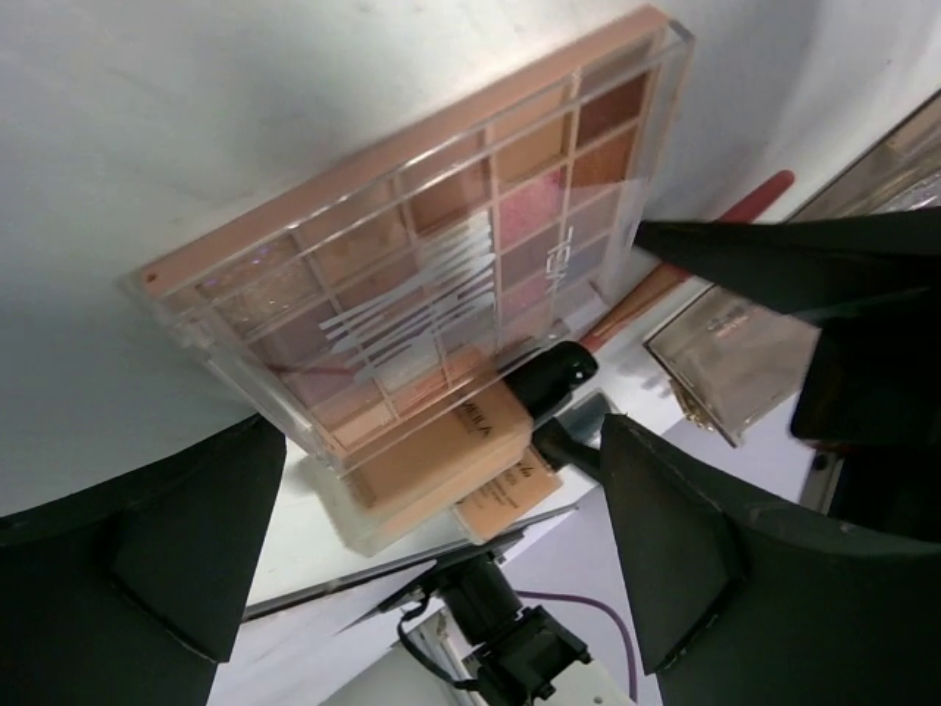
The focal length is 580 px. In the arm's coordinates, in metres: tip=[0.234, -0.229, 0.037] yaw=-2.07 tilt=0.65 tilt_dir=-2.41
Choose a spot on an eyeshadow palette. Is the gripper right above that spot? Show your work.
Eyeshadow palette: pixel (360, 300)
Going straight down, the gripper lands at: (405, 378)
Error right in the image ~ -0.005 m
Error up in the image ~ 0.039 m
Image right, in the arm's axes = (cos(yaw), sin(yaw)) = (cos(-2.07), sin(-2.07)) = (-0.479, -0.878)
Image up, in the arm's axes = (-sin(yaw), cos(yaw)) = (0.878, -0.479)
Move = error right * image right + error up * image up = -0.005 * (-0.479, -0.878) + 0.039 * (0.878, -0.479) = (0.037, -0.014) m
Target = tip + move = (0.234, -0.229) + (0.037, -0.014) = (0.271, -0.243) m
Length of the move = sqrt(0.037**2 + (-0.014)**2) = 0.040 m
Lined up (within 0.02 m)? 0.040 >= 0.02, so no
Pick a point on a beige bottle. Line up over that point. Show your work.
Beige bottle: pixel (502, 500)
Going straight down, the gripper lands at: (405, 378)
Error right in the image ~ 0.028 m
Error up in the image ~ -0.135 m
Image right, in the arm's axes = (cos(yaw), sin(yaw)) = (cos(-2.07), sin(-2.07)) = (-0.479, -0.878)
Image up, in the arm's axes = (-sin(yaw), cos(yaw)) = (0.878, -0.479)
Move = error right * image right + error up * image up = 0.028 * (-0.479, -0.878) + (-0.135) * (0.878, -0.479) = (-0.132, 0.040) m
Target = tip + move = (0.234, -0.229) + (-0.132, 0.040) = (0.102, -0.189) m
Length of the move = sqrt((-0.132)**2 + 0.040**2) = 0.138 m
Lined up before the move (within 0.02 m)? 0.138 >= 0.02, so no
